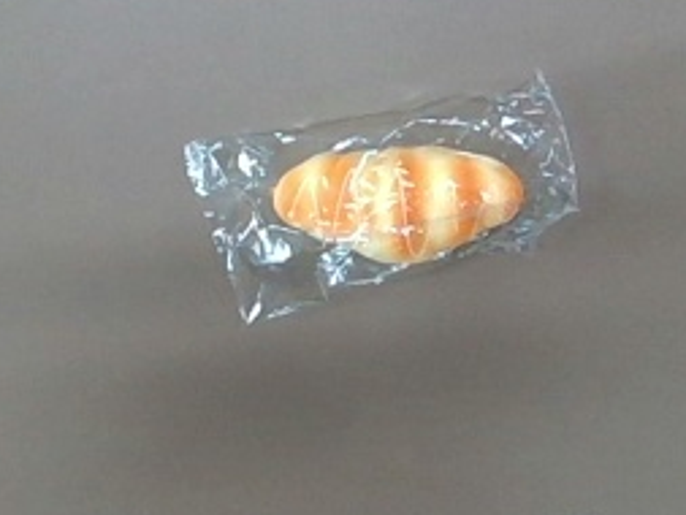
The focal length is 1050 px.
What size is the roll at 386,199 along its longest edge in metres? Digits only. 0.130
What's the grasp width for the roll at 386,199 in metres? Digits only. 0.061
